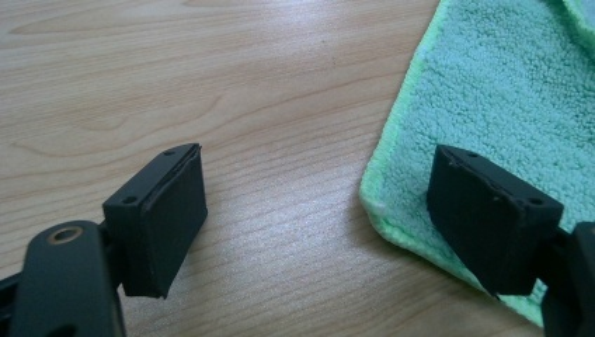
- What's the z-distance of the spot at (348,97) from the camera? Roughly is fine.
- That's 126 mm.
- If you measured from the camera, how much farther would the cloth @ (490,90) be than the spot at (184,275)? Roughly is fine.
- Looks like 32 mm.
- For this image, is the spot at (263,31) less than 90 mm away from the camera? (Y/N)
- N
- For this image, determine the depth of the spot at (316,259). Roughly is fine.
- Approximately 98 mm.
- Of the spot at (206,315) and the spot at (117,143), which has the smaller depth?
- The spot at (206,315) is the nearer one.
